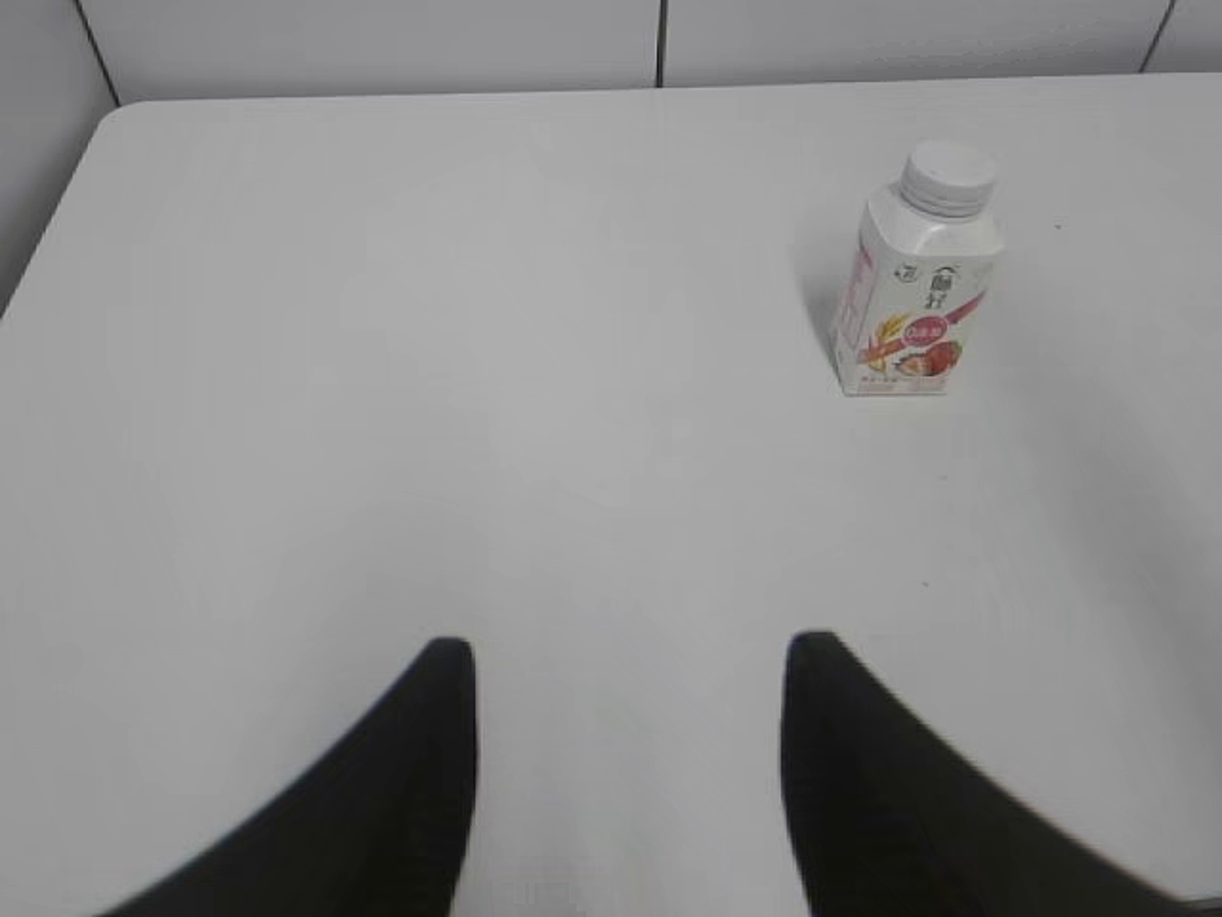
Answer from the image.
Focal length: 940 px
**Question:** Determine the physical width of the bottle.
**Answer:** 0.059 m

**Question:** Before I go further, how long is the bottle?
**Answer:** 0.127 m

